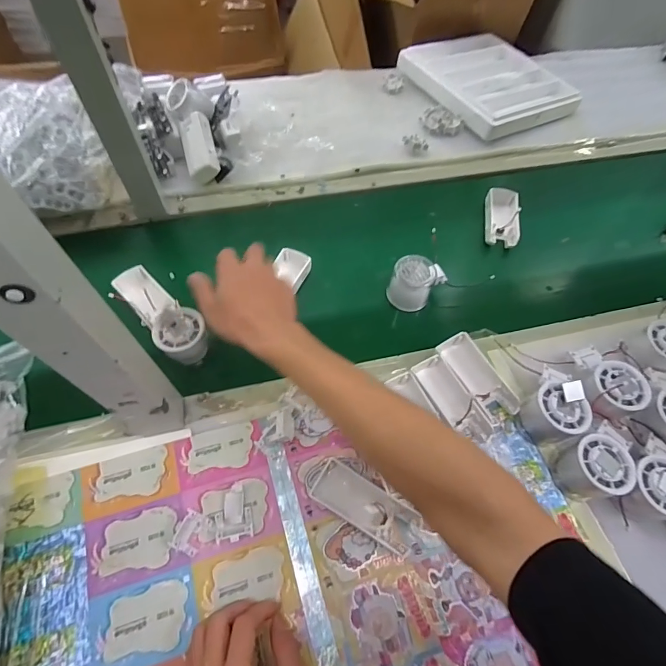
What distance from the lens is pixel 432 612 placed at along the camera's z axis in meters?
0.376

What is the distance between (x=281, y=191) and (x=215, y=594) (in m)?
0.547

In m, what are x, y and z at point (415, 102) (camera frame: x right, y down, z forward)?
(0.157, -0.435, 0.759)

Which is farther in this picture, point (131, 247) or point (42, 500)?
point (131, 247)

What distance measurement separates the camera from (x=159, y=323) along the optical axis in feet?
1.519

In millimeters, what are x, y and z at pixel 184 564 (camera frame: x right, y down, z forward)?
(-141, 220, 380)

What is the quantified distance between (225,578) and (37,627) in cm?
16.2

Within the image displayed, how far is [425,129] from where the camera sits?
0.721 meters

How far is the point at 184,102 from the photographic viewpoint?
0.631 m

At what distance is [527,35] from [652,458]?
38.59 inches

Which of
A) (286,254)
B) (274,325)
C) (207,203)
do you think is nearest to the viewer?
(274,325)

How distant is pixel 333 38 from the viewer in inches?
42.37

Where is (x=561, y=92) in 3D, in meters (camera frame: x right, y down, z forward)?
(0.430, -0.452, 0.753)

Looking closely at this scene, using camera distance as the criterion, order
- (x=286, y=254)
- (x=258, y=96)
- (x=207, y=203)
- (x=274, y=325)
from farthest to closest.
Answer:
(x=258, y=96)
(x=207, y=203)
(x=286, y=254)
(x=274, y=325)

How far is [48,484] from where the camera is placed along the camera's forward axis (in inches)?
15.74

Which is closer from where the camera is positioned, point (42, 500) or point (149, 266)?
point (42, 500)

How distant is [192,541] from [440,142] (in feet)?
2.361

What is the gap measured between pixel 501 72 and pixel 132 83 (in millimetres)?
697

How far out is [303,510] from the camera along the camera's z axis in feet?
1.352

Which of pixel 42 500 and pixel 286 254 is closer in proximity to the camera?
pixel 42 500

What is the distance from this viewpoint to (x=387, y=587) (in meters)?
0.384

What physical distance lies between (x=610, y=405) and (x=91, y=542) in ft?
1.805

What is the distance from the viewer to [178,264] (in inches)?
26.94
